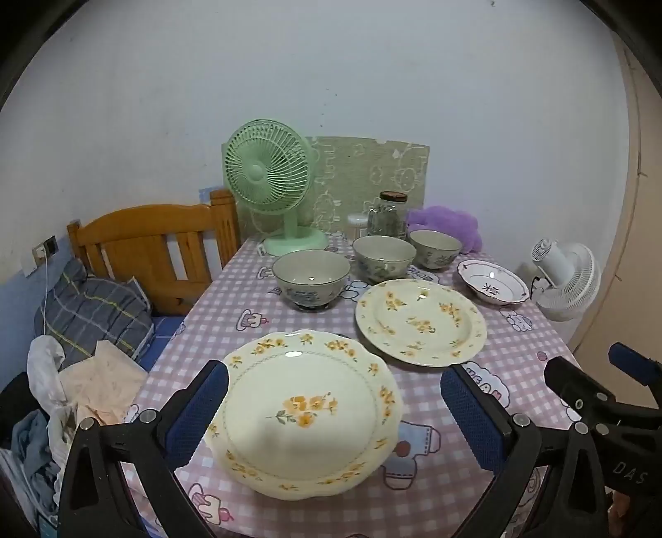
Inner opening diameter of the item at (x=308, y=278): 115 millimeters
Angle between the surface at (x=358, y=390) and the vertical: 70 degrees
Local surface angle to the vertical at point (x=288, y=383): 82 degrees
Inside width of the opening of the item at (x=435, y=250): 112 millimeters
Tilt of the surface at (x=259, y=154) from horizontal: 90 degrees
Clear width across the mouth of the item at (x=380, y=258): 114 millimeters
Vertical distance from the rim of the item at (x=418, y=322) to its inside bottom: 27 millimeters
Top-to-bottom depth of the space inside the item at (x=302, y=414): 29 millimeters
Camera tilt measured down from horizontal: 28 degrees
